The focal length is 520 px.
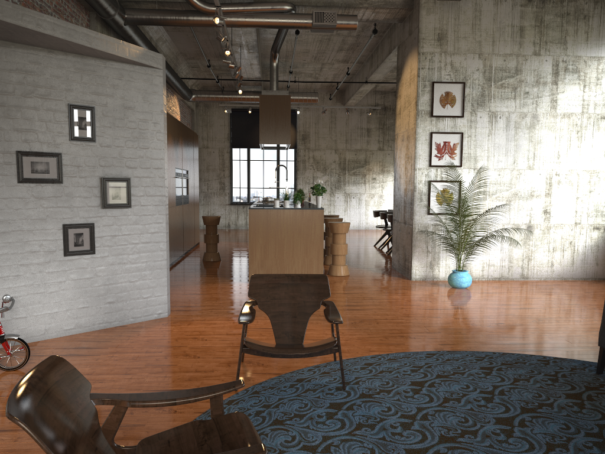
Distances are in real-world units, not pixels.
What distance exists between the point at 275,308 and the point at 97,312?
2.32 meters

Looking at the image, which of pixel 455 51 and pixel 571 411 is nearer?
pixel 571 411

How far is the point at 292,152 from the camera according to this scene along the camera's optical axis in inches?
782

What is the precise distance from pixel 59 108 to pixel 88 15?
380 cm

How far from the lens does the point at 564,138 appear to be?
9.01 m

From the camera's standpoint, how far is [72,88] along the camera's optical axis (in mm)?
5425

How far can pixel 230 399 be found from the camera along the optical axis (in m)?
3.93

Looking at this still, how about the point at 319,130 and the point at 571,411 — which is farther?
the point at 319,130

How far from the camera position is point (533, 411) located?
148 inches

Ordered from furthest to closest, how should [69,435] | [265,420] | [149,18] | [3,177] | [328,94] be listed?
[328,94]
[149,18]
[3,177]
[265,420]
[69,435]

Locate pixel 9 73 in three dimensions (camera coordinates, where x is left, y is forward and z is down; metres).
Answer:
(2.80, 5.00, -1.63)

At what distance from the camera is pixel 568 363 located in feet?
15.8

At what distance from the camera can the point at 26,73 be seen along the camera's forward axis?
5111mm

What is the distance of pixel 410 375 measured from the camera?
4.47 metres

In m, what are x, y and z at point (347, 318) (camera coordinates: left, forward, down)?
(-0.55, 6.41, 0.92)

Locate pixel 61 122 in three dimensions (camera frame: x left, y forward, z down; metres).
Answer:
(2.48, 5.37, -1.25)

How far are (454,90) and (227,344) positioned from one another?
19.7 feet

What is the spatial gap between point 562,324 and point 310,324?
9.83 feet

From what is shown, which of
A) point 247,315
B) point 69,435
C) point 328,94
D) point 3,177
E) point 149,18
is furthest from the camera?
point 328,94

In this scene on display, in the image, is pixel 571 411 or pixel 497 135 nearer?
pixel 571 411

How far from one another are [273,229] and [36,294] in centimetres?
408

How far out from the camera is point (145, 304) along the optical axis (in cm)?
621

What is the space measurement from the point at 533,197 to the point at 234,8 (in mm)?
5972
